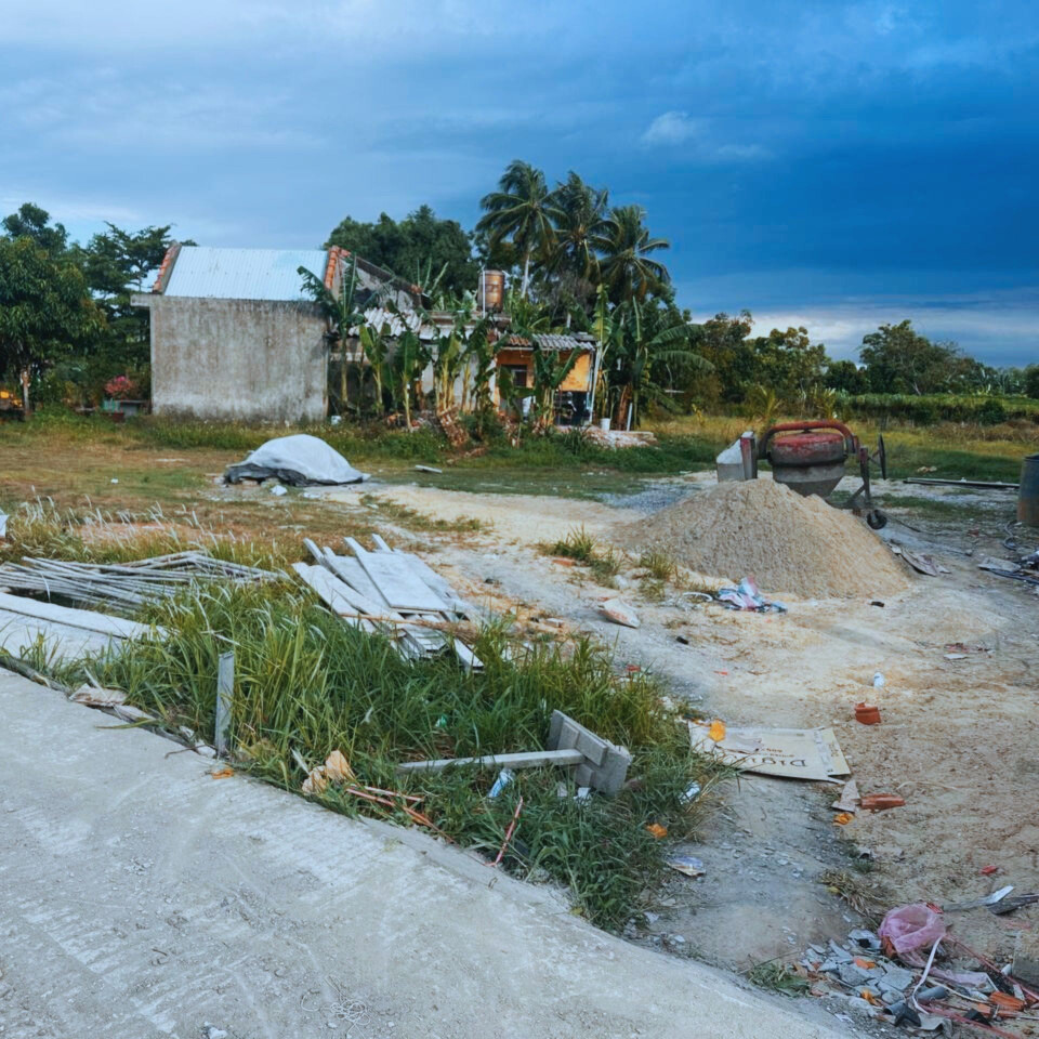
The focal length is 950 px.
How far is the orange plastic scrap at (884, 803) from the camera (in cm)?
435.2
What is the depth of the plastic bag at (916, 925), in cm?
328.3
